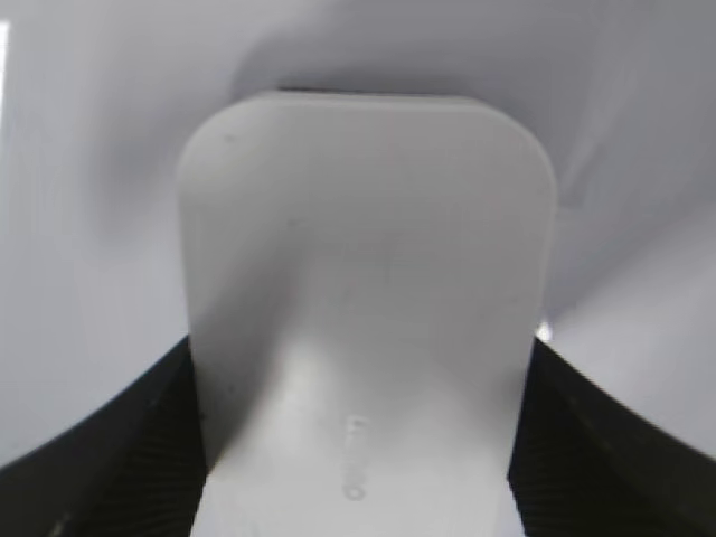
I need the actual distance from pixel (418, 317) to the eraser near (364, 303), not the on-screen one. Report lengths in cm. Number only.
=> 1.0
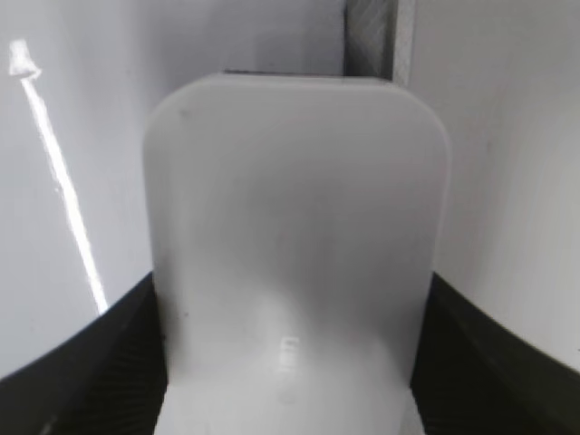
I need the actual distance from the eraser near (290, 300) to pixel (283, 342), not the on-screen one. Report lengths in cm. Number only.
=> 1.1
